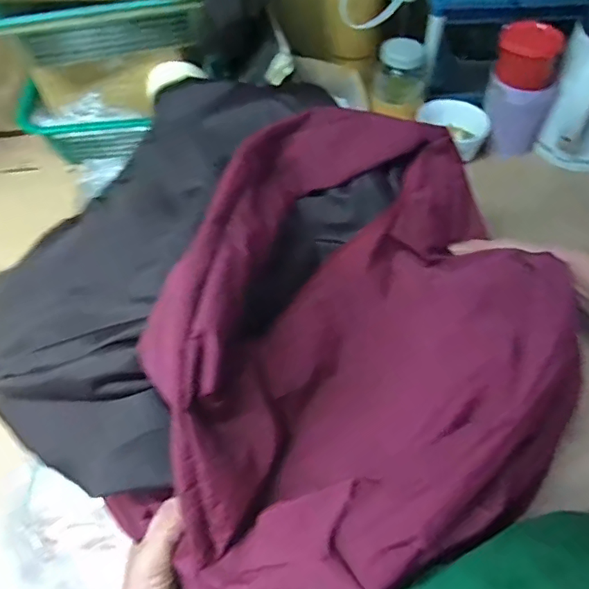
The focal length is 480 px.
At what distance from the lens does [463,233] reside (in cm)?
48.1

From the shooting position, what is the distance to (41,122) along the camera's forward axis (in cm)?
69.9

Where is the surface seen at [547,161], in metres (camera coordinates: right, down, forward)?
(0.397, -0.208, 0.722)

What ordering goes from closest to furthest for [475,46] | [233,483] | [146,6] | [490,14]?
[233,483]
[146,6]
[490,14]
[475,46]

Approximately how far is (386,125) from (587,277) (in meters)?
0.24

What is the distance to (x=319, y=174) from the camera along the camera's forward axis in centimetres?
41.6

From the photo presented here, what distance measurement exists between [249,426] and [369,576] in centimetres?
11.0

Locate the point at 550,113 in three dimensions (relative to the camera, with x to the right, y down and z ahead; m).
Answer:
(0.375, -0.264, 0.671)

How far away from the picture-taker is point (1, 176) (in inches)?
28.96

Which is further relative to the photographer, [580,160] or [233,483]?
[580,160]

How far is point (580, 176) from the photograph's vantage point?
2.324 ft

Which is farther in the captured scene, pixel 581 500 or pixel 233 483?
pixel 581 500

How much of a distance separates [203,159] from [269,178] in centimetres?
5.9

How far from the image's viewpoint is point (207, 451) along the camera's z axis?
27.8cm

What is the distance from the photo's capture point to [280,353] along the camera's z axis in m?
0.36

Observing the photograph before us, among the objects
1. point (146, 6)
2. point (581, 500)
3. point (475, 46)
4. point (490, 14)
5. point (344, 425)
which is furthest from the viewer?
point (475, 46)

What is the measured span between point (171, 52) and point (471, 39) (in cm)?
55.2

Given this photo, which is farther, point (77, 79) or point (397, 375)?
point (77, 79)

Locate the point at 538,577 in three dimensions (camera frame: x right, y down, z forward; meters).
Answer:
(0.125, 0.144, 0.239)

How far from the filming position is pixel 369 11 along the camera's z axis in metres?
0.71

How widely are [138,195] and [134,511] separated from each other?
239 mm

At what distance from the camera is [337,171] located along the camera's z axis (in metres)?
0.42

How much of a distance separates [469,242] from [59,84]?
23.35 inches
